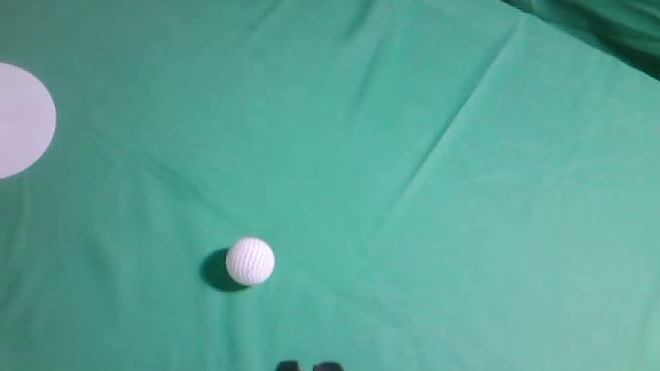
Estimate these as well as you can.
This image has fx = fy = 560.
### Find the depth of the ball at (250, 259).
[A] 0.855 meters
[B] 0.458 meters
B

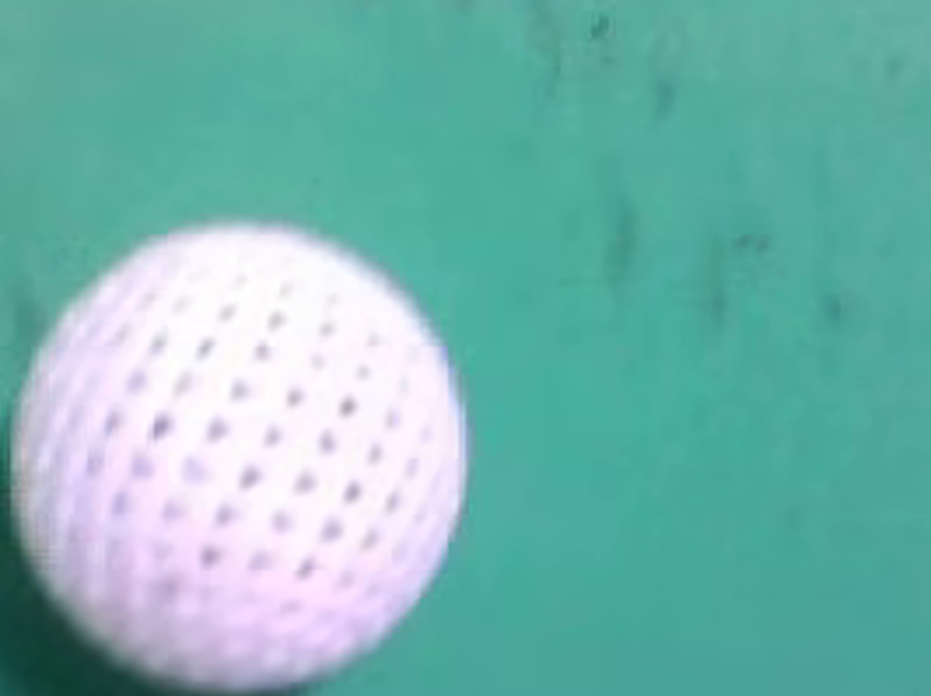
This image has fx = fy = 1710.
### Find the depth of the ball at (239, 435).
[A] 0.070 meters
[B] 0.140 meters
B

